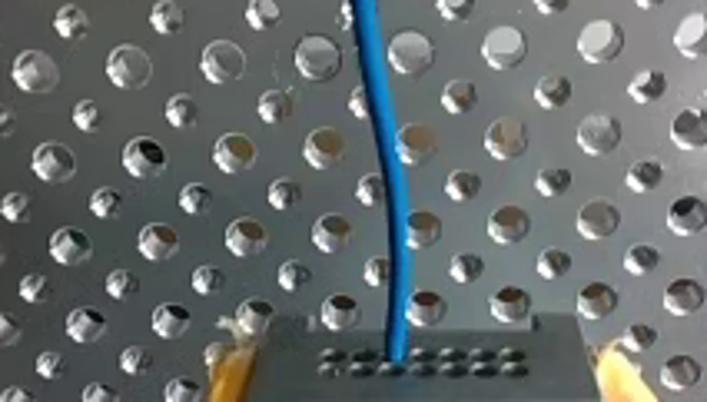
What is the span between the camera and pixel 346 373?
0.122m

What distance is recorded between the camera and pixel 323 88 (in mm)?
217

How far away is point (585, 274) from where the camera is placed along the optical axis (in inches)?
8.97

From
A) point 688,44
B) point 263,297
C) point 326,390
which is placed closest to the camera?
point 326,390

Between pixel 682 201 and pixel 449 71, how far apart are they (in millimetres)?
62

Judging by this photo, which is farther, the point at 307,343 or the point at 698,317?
the point at 698,317

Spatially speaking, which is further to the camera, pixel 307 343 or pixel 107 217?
pixel 107 217

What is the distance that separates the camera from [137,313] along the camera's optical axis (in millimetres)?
238

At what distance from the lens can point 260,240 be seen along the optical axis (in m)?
0.231

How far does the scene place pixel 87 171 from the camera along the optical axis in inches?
8.92

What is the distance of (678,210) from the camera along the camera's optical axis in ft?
0.741

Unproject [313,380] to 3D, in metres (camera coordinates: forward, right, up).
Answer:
(0.121, -0.005, -0.022)

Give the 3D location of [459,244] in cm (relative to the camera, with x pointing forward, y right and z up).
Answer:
(22.7, 2.4, -1.0)

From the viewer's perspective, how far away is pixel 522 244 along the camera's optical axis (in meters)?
0.226

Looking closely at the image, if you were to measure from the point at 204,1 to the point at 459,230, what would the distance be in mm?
74

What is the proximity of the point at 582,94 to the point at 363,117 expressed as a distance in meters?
0.048

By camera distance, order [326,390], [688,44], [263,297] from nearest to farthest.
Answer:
[326,390] < [688,44] < [263,297]

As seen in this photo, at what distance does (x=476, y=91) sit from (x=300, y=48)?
0.039 meters

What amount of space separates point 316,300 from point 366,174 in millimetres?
33

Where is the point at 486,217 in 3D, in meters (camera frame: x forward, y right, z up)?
(0.224, 0.030, -0.004)

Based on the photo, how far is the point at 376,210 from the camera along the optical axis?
0.226 m

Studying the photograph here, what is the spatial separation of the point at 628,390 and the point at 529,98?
0.338 ft
